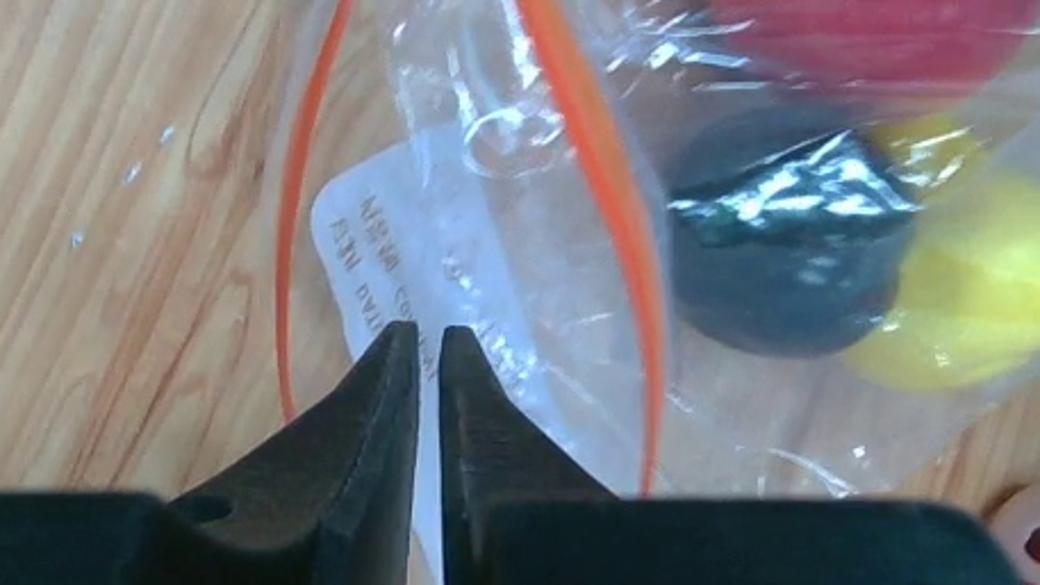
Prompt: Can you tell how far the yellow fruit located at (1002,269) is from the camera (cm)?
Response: 22.6 cm

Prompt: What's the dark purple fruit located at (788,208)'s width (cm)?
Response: 5.7 cm

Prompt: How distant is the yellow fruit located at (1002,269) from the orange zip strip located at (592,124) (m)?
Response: 0.112 m

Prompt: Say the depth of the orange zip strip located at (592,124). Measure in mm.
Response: 232 mm

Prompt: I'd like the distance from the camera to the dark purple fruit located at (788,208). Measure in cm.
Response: 20.9 cm

